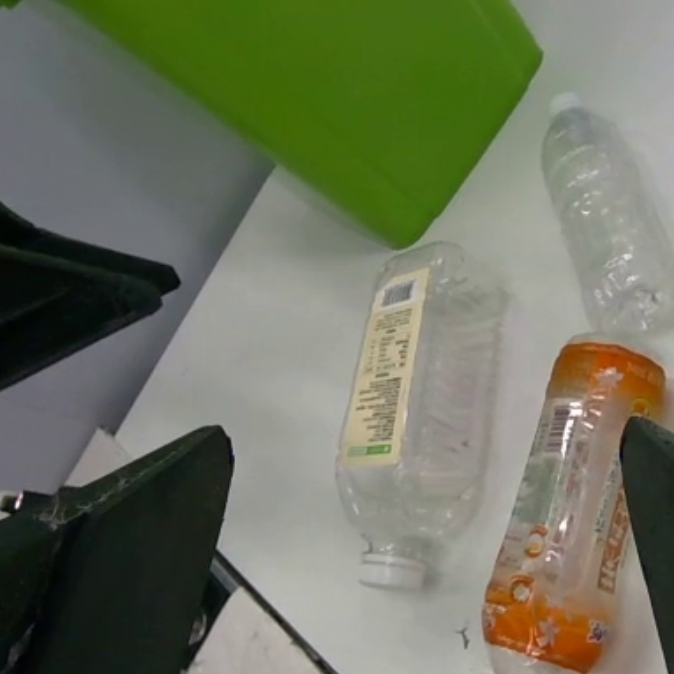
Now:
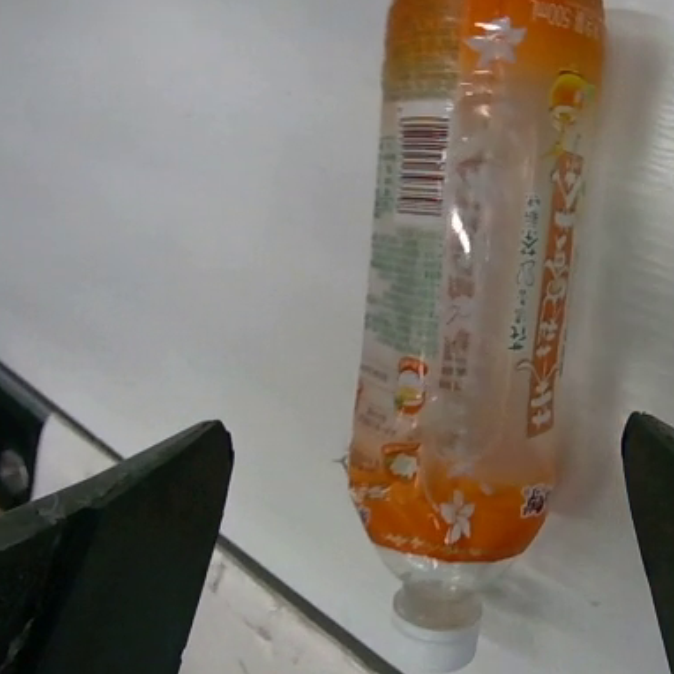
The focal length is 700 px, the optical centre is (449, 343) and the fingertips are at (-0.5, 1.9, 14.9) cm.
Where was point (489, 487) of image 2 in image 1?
[570, 617]
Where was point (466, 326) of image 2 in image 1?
[572, 512]
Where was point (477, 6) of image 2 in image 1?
[601, 361]
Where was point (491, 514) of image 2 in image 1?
[568, 635]
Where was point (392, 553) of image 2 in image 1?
[502, 650]
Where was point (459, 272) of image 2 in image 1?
[573, 482]
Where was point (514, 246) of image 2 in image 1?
[604, 474]
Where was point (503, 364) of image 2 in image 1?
[590, 538]
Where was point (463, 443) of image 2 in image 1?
[559, 582]
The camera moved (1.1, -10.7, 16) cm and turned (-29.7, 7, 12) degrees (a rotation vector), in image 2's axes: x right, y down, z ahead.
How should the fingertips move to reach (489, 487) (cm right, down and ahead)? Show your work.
Match in image 1: (570, 617)
Lens distortion: small
Corrected for the turn = (570, 617) rotated by (29.7, -7, -12) degrees = (492, 221)
Parallax in y = 221 - 487 = -266 px
Pixels from centre = 221 - 343 = -122 px
Depth = (focal length × move down - pixels from centre × move ahead) / parallax = (700 × (-10.7) - (-122) × 16) / (-266) = (-7490 - (-1952)) / (-266) = -5538 / (-266) = 20.8 cm
Right of the camera = (x - centre x) × depth / focal length = (489 - 449) × 20.8 / 700 = 1.2 cm
Down from the camera = (y - centre y) × depth / focal length = (487 - 343) × 20.8 / 700 = 4.3 cm
From the fingertips = (right, down, depth) - fingertips = (1.2, 4.3, 20.8) - (-0.5, 1.9, 14.9) = (1.7, 2.4, 5.9) cm
Between the fingers? no
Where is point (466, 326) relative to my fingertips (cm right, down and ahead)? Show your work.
Match in image 1: (572, 512)
Lens distortion: small
Corrected for the turn = (572, 512) rotated by (29.7, -7, -12) degrees = (479, 122)
Parallax in y = 122 - 326 = -204 px
Pixels from centre = 122 - 343 = -221 px
Depth = (focal length × move down - pixels from centre × move ahead) / parallax = (700 × (-10.7) - (-221) × 16) / (-204) = (-7490 - (-3536)) / (-204) = -3954 / (-204) = 19.4 cm
Right of the camera = (x - centre x) × depth / focal length = (466 - 449) × 19.4 / 700 = 0.5 cm
Down from the camera = (y - centre y) × depth / focal length = (326 - 343) × 19.4 / 700 = -0.5 cm
From the fingertips = (right, down, depth) - fingertips = (0.5, -0.5, 19.4) - (-0.5, 1.9, 14.9) = (1.0, -2.4, 4.5) cm
Between the fingers? no
